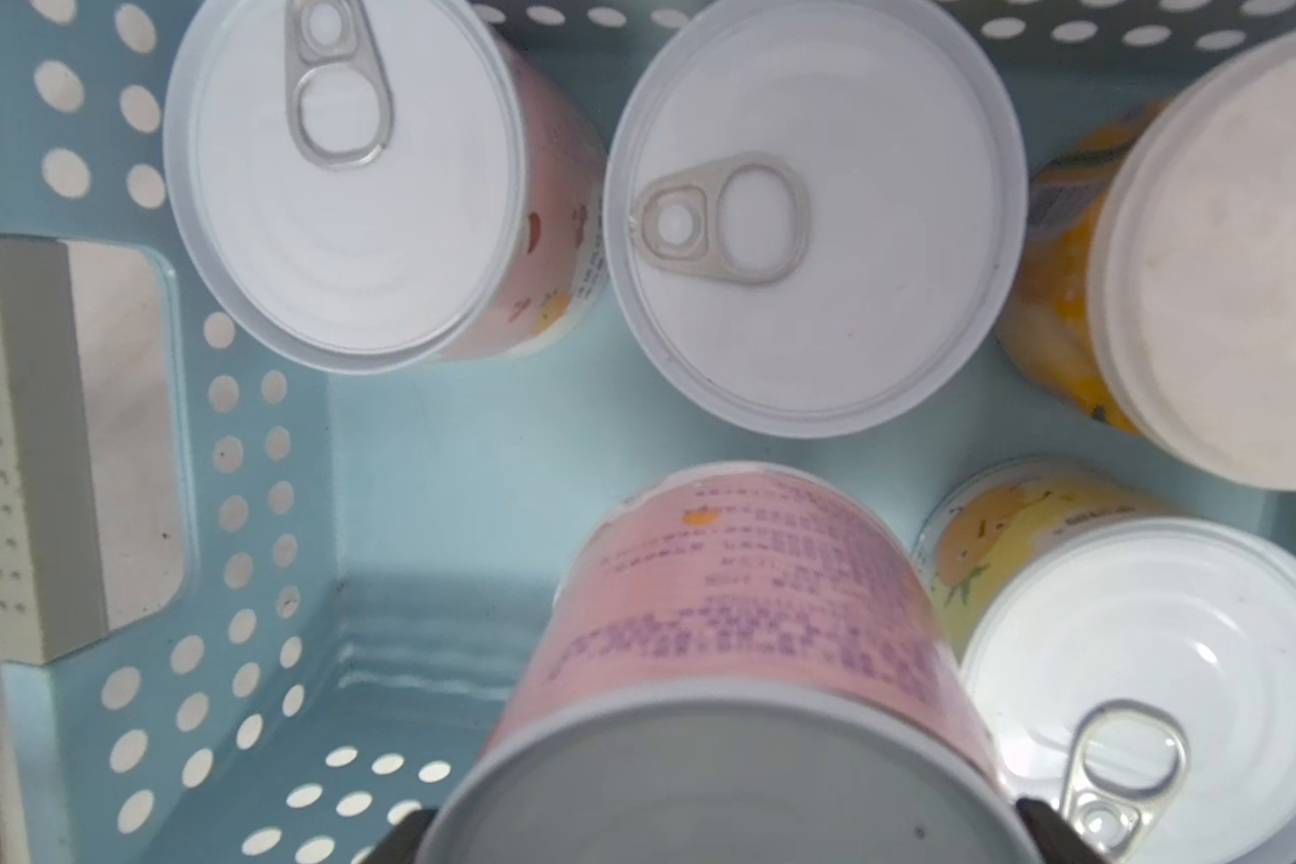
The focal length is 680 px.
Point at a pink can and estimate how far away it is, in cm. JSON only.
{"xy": [383, 169], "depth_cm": 13.3}
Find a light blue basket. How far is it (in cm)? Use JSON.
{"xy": [410, 528], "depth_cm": 21.3}
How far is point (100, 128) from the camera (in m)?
0.138
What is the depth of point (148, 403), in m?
0.220
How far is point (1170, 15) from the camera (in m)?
0.134
